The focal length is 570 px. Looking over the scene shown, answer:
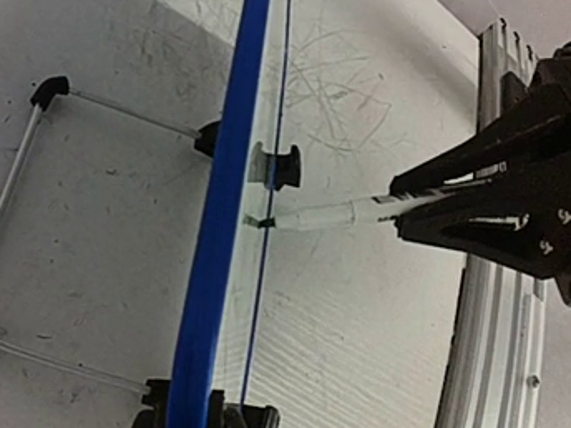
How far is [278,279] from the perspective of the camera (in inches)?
13.75

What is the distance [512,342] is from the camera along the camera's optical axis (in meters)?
0.449

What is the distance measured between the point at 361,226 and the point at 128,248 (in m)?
0.179

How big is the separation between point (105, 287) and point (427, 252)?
10.33 inches

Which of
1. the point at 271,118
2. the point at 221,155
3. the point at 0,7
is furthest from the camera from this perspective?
the point at 271,118

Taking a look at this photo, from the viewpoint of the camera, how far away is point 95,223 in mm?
291

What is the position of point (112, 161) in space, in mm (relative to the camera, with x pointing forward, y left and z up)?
(311, 99, 29)

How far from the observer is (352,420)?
0.342 meters

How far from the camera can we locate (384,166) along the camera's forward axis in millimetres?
454

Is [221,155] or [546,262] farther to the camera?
[546,262]

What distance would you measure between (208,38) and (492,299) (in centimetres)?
31.0

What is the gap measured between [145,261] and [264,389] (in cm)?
10.0

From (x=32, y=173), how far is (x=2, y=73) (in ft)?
0.215

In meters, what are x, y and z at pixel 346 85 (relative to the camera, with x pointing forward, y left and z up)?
(0.468, -0.052, 0.107)

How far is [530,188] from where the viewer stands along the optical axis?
7.71 inches

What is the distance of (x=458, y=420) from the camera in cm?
38.4

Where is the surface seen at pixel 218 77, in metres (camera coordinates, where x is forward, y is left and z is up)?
(0.385, 0.046, 0.096)

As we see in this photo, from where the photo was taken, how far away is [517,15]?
674 millimetres

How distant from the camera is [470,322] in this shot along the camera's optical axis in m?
0.435

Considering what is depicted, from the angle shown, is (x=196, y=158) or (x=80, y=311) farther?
(x=196, y=158)

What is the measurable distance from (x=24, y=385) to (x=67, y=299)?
0.050 meters

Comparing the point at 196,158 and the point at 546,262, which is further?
the point at 196,158

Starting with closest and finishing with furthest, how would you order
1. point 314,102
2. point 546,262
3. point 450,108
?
point 546,262 → point 314,102 → point 450,108
